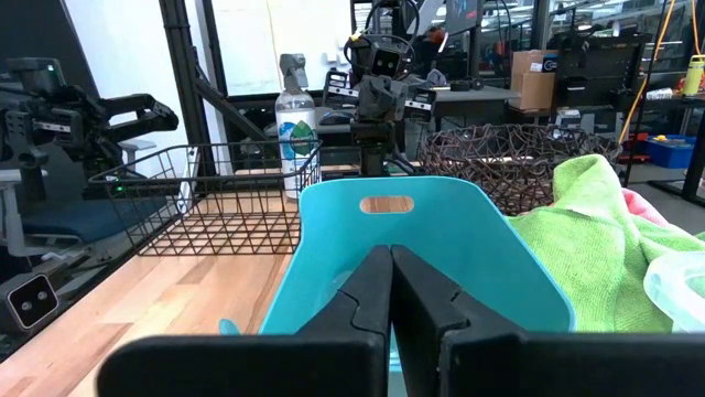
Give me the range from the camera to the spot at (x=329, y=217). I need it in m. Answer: The spot at (x=329, y=217) sits about 0.407 metres away.
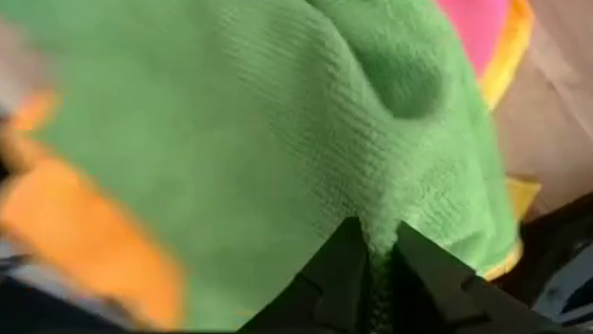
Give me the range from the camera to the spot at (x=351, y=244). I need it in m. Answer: The spot at (x=351, y=244) sits about 0.087 metres away.
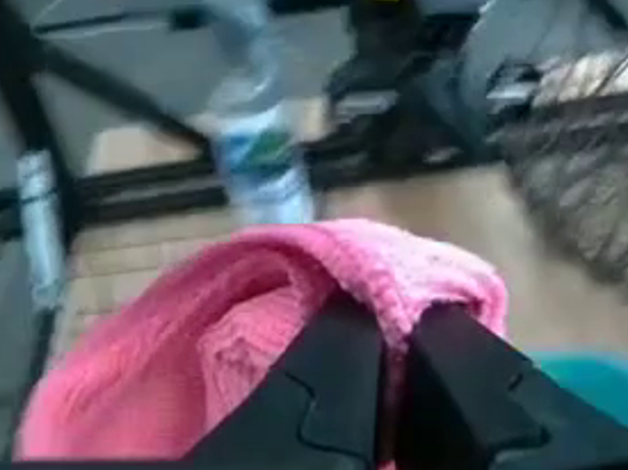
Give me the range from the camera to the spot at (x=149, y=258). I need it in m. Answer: The spot at (x=149, y=258) sits about 0.763 metres away.
